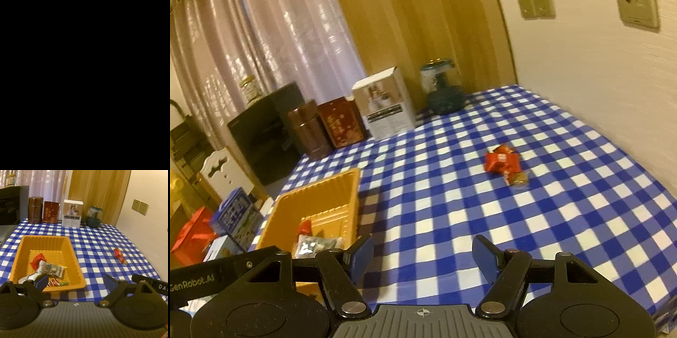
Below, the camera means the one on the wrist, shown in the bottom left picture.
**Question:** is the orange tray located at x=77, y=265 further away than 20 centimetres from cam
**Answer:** Yes

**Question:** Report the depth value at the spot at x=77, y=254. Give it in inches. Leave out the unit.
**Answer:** 18.0

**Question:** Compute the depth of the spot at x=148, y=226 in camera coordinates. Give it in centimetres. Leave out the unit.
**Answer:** 53.8

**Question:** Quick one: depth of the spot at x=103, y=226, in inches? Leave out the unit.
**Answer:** 33.0

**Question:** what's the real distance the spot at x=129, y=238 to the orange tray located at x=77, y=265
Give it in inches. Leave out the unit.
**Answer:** 24.3

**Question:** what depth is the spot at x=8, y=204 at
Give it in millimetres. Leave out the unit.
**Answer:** 577

